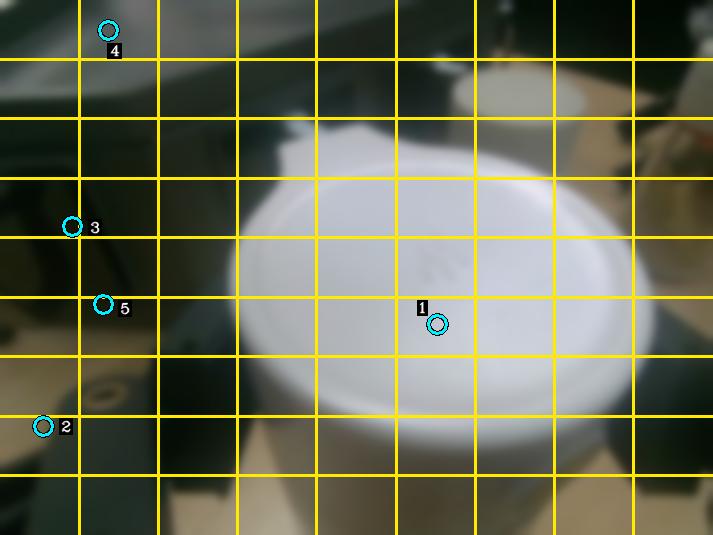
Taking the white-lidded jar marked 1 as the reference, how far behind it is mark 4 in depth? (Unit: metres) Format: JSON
{"value_m": 0.243}
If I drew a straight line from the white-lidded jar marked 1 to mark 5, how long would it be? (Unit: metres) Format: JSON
{"value_m": 0.232}
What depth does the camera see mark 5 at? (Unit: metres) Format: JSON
{"value_m": 0.252}
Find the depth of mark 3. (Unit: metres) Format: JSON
{"value_m": 0.216}
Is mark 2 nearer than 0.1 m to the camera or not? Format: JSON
{"value": false}
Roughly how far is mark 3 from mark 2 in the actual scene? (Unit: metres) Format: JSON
{"value_m": 0.098}
